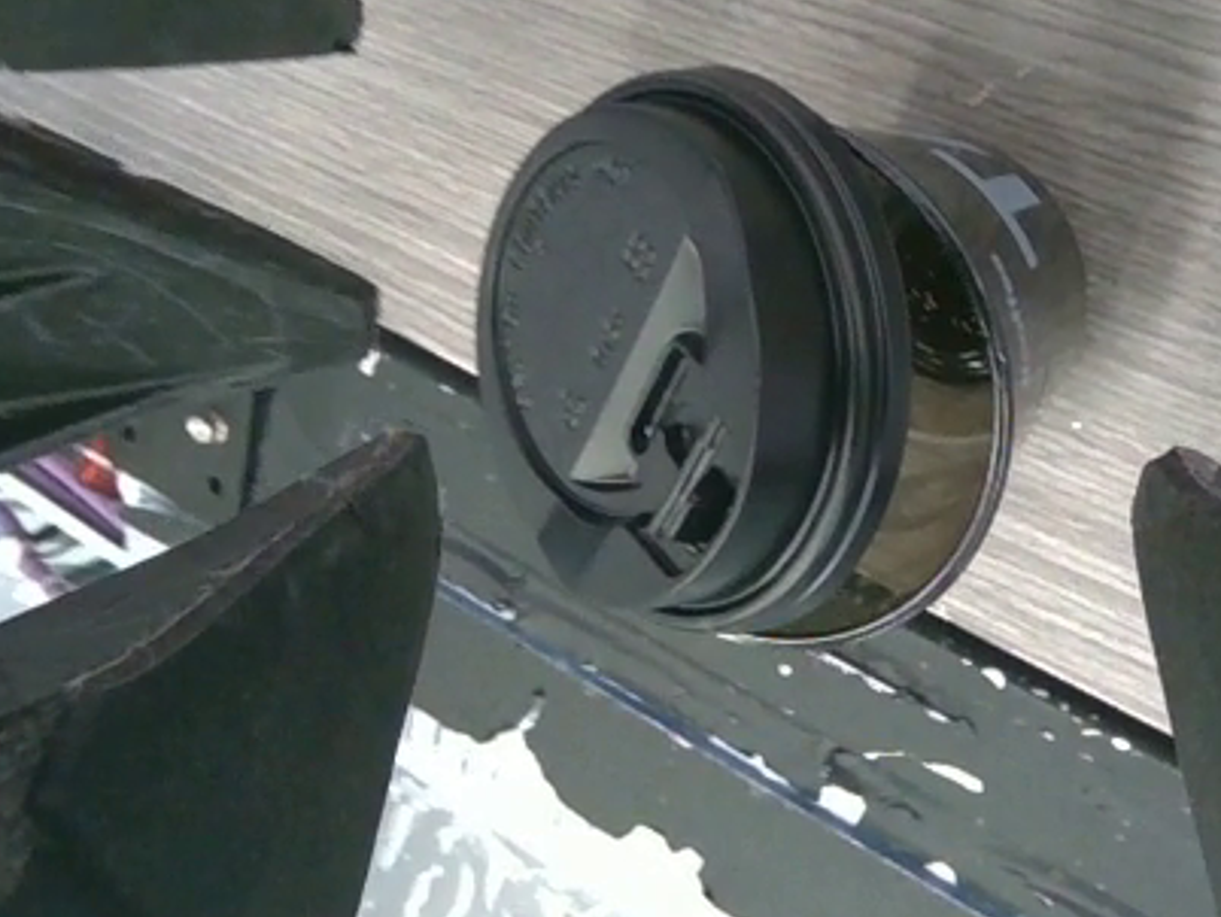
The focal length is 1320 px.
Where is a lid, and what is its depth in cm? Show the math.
Position in the image: (687, 293)
Endpoints: (692, 74), (692, 623)
Span in pixels = 623 - 74 = 549 px
Real span ~ 8.3 cm
Distance = focal length * real span / span in pixels = 1320 * 8.3 / 549 = 20.0 cm
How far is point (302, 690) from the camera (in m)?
0.109
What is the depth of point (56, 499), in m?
0.456
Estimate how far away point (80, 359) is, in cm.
16.9
